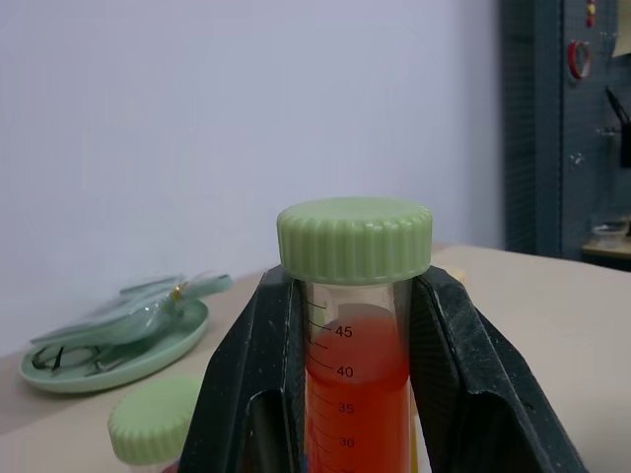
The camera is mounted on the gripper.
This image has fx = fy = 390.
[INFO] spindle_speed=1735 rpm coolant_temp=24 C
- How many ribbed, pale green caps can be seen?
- Two caps
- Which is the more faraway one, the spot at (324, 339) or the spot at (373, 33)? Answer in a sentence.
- The spot at (373, 33) is more distant.
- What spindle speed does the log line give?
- 1735 rpm
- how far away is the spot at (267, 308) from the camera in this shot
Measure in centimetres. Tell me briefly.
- About 7.2 cm.
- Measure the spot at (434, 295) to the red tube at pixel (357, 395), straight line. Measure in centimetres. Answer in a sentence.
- My estimate is 2.9 cm.
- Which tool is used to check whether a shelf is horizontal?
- A spirit level
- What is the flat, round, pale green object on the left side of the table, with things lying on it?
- It is a plate.
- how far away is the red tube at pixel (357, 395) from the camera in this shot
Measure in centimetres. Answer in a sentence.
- The depth is 8.3 cm.
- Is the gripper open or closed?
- The gripper is closed around something it is holding.
